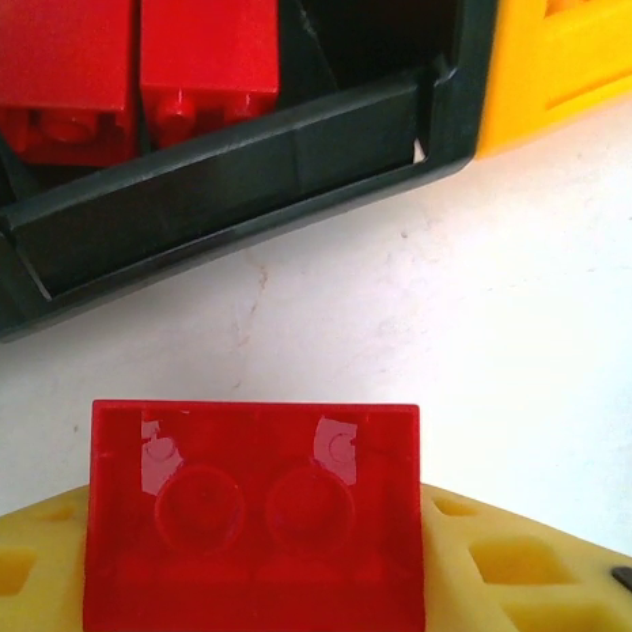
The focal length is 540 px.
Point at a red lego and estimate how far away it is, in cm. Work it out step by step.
Pixel: (243, 518)
Edge pixels: (89, 517), (421, 518)
Apparent size = sqrt((421 - 89)^2 + (518 - 517)^2) = 332 px
Physical size ≈ 4.6 cm
Distance = focal length * physical size / apparent size = 540 * 4.6 / 332 = 7.5 cm
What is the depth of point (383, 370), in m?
0.15
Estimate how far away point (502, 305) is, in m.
0.16
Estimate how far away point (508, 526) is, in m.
0.07
